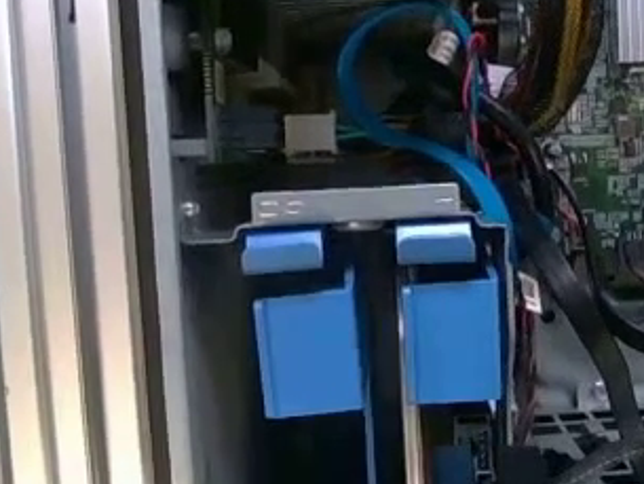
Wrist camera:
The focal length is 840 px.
[request] Which is further into the scene, point (482, 366) or point (72, 277)?
A. point (72, 277) B. point (482, 366)
[reply] A. point (72, 277)
